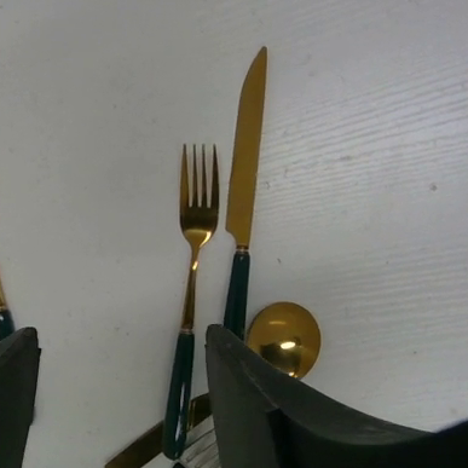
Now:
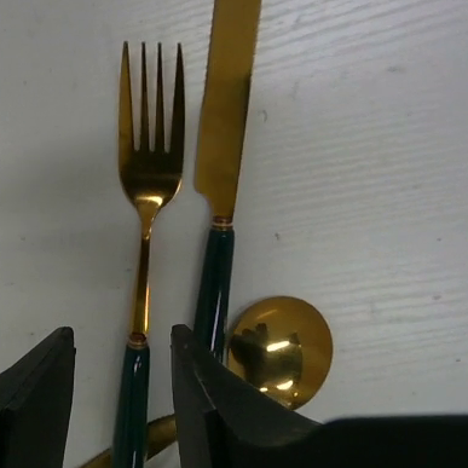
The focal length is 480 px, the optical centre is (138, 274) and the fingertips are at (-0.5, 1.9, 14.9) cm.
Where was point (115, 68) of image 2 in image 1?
[179, 159]
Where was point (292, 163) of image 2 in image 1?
[284, 213]
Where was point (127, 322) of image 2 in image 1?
[180, 319]
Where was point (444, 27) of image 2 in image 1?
[371, 134]
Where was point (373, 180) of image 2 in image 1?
[337, 224]
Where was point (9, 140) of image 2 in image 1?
[114, 201]
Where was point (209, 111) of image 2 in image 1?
[234, 183]
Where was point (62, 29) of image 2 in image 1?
[150, 139]
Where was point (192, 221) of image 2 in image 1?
[224, 250]
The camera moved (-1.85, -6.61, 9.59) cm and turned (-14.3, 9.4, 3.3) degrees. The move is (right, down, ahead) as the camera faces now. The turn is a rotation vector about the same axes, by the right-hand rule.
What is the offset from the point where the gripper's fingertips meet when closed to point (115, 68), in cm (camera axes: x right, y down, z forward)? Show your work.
In image 1: (179, 159)
Lens distortion: small
Corrected for the turn = (179, 159) rotated by (14.3, -9.4, -3.3) degrees = (89, 21)
Disparity in y = 21 − 68 = -47 px
Pixels from centre = 21 − 274 = -253 px
Depth = (focal length × move down − pixels from centre × move ahead) ÷ disparity = (480 × (-6.61) − (-253) × 9.59) ÷ (-47) = (-3172.8 − (-2426.27)) ÷ (-47) = -746.53 ÷ (-47) = 15.9 cm
Right of the camera = (x − centre x) × depth ÷ focal length = (115 − 138) × 15.9 ÷ 480 = -0.8 cm
Down from the camera = (y − centre y) × depth ÷ focal length = (68 − 274) × 15.9 ÷ 480 = -6.8 cm
Offset = (right, down, depth) − fingertips = (-0.8, -6.8, 15.9) − (-0.5, 1.9, 14.9) = (-0.3, -8.7, 1.0) cm
Between the fingers? no
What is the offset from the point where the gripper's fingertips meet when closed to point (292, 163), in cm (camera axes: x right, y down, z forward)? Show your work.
In image 1: (284, 213)
Lens distortion: small
Corrected for the turn = (284, 213) rotated by (14.3, -9.4, -3.3) degrees = (200, 82)
Disparity in x = 200 − 292 = -92 px
Pixels from centre = 200 − 138 = 62 px
Depth = (focal length × move right − pixels from centre × move ahead) ÷ disparity = (480 × (-1.85) − 62 × 9.59) ÷ (-92) = (-888 − 594.58) ÷ (-92) = -1482.58 ÷ (-92) = 16.1 cm
Right of the camera = (x − centre x) × depth ÷ focal length = (292 − 138) × 16.1 ÷ 480 = 5.2 cm
Down from the camera = (y − centre y) × depth ÷ focal length = (163 − 274) × 16.1 ÷ 480 = -3.7 cm
Offset = (right, down, depth) − fingertips = (5.2, -3.7, 16.1) − (-0.5, 1.9, 14.9) = (5.7, -5.6, 1.2) cm
Between the fingers? no
